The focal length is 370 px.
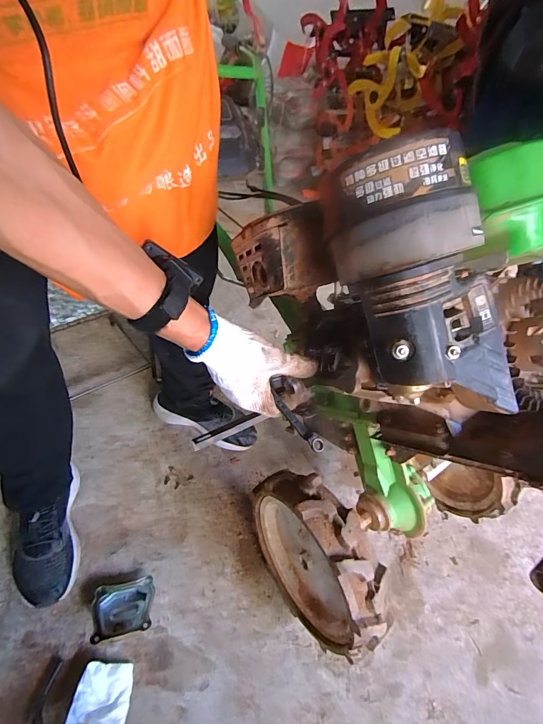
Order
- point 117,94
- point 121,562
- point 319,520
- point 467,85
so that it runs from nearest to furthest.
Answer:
point 117,94, point 319,520, point 121,562, point 467,85

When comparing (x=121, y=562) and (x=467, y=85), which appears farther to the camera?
(x=467, y=85)

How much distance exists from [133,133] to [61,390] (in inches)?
18.14

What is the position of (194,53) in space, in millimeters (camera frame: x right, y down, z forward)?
(-94, -379, 454)

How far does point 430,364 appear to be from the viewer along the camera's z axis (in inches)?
12.39

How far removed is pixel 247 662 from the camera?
27.30 inches

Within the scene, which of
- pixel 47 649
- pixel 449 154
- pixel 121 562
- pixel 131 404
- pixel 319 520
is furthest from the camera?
pixel 131 404

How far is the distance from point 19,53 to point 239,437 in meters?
0.824

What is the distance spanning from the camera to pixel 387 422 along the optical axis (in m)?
0.563

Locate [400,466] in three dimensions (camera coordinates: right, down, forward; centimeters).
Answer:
(25.7, 20.7, 72.2)

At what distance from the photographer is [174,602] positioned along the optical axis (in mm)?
753

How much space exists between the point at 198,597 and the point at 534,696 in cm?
69.7

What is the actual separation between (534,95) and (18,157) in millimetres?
1076

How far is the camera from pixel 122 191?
477mm

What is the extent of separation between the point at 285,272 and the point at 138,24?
32.5cm

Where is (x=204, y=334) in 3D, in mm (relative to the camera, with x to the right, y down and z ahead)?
(-69, -28, 387)

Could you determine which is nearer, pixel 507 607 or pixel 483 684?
pixel 483 684

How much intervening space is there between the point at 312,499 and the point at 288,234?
16.27 inches

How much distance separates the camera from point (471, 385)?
33.9cm

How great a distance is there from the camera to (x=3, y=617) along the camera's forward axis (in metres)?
0.710

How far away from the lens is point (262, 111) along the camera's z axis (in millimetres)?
1045

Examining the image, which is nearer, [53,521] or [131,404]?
[53,521]

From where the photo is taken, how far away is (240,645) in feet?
2.322
